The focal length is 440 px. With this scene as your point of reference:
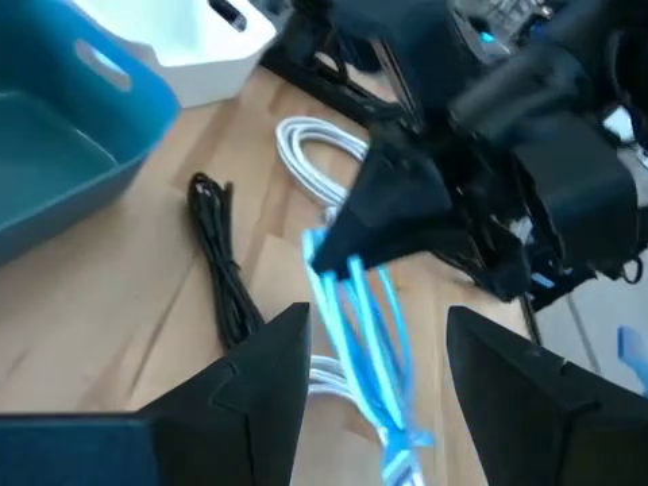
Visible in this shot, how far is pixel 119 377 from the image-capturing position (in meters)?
0.240

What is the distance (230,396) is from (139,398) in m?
0.204

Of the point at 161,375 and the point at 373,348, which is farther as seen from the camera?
the point at 161,375

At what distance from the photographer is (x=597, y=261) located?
177 mm

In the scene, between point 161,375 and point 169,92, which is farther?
point 169,92

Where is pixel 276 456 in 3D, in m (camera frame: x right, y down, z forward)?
(-0.008, 0.037, 0.075)

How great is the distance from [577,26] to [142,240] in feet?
0.920

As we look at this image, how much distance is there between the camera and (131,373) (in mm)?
244

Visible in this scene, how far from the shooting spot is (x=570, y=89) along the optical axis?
0.187m

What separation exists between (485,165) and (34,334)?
0.243m

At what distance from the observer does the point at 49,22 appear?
288 millimetres

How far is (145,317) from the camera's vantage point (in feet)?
0.880

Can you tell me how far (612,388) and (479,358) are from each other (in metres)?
0.025

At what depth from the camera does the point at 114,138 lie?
32.2 cm

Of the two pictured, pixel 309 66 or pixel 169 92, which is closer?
pixel 169 92

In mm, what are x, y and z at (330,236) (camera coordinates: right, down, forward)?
(3, -3, 219)

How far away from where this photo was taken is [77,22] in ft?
0.925

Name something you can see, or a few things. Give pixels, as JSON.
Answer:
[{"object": "blue cable", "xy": [357, 311]}]
